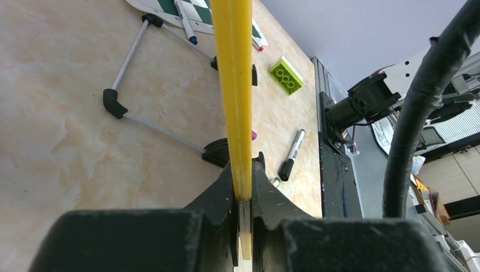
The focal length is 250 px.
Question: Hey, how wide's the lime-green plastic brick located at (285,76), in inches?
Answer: Probably around 1.6 in.

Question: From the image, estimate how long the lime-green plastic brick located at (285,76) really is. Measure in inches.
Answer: Looks like 2.7 in.

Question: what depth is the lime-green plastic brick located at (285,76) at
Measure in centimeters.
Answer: I'd say 47.3 cm.

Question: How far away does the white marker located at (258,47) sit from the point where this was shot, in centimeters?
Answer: Roughly 48.3 cm.

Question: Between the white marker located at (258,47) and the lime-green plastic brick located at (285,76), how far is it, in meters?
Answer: I get 0.078 m.

